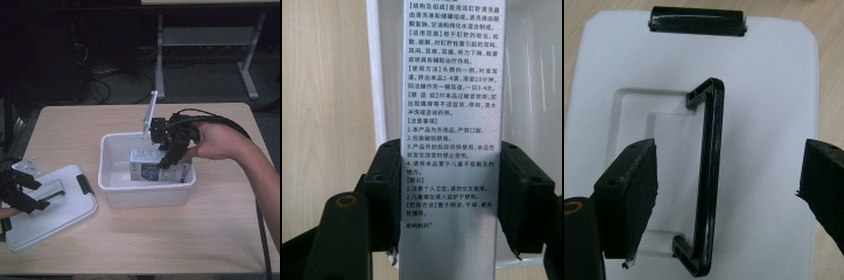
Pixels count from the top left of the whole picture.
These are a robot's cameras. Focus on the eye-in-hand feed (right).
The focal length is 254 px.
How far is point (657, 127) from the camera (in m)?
0.18
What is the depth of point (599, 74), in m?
0.18
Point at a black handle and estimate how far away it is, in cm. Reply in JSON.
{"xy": [710, 175], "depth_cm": 12.8}
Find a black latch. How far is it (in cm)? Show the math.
Position in the image: (696, 20)
Edges: (649, 18), (745, 24)
Span in pixels = √((745 − 649)² + (24 − 18)²) = 96 px
True span ≈ 6.9 cm
Distance = focal length × true span / span in pixels = 254 × 6.9 / 96 = 18.3 cm
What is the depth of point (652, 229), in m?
0.17
